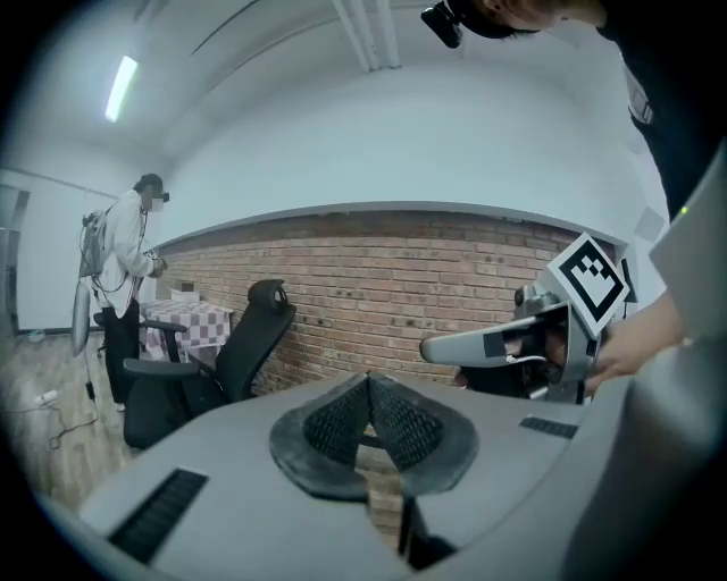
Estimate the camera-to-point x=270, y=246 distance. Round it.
109 cm

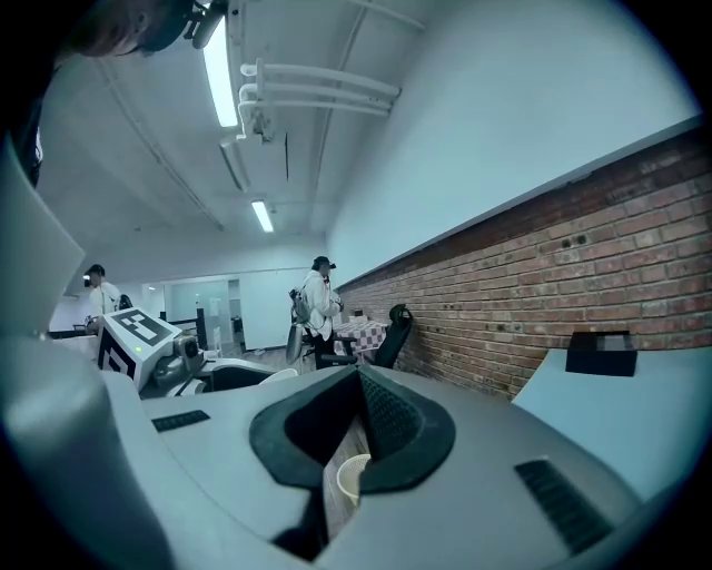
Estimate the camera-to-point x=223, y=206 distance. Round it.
282 cm

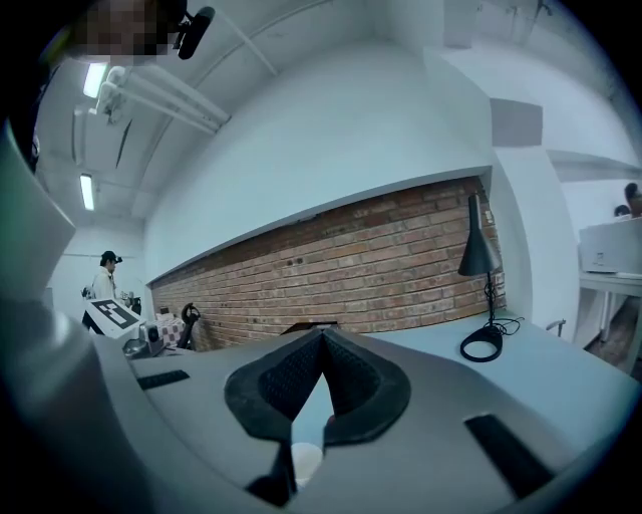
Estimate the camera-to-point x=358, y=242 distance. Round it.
75 cm

